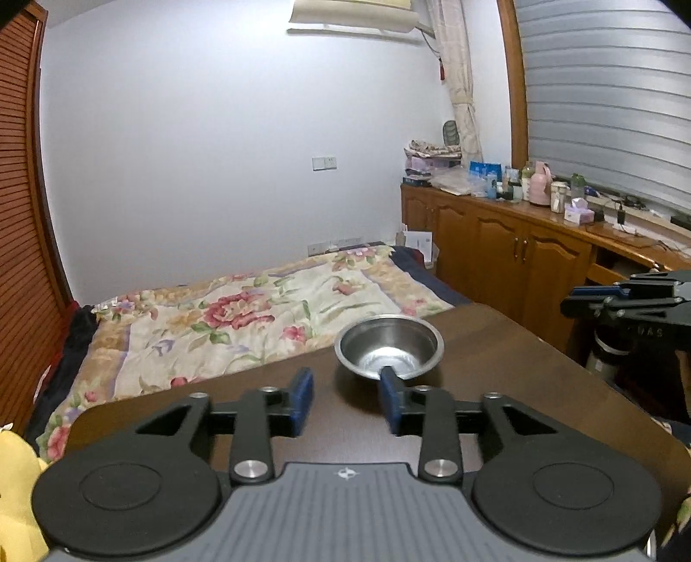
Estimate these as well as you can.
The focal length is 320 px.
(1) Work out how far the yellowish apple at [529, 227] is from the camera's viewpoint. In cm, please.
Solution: Not visible.
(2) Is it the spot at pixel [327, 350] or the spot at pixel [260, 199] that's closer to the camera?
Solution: spot at pixel [327, 350]
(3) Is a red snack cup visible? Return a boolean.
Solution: False
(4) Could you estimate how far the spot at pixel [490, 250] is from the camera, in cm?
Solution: 153.6
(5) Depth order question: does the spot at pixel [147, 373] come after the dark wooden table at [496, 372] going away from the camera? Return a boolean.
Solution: True
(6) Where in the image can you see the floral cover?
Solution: [241, 311]
